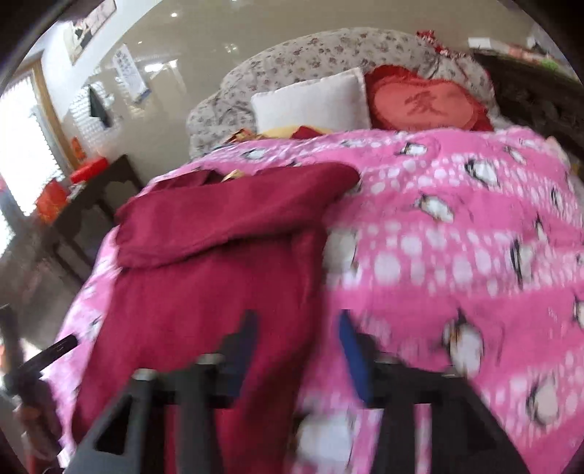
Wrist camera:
Comparing point (287,208) and point (253,450), the smaller distance from the camera belongs to point (253,450).
With point (204,375) set to zero depth, point (433,352) sits at 4.3 centimeters.
Straight-line distance, point (253,450) to point (287,208): 18.1 centimeters.
A string stretched from point (288,321) to point (391,311) would measure 6.9 centimeters.
The depth of point (391,311) is 13.1 centimeters.
The range from the camera to point (288,321) is 15.0 centimeters.
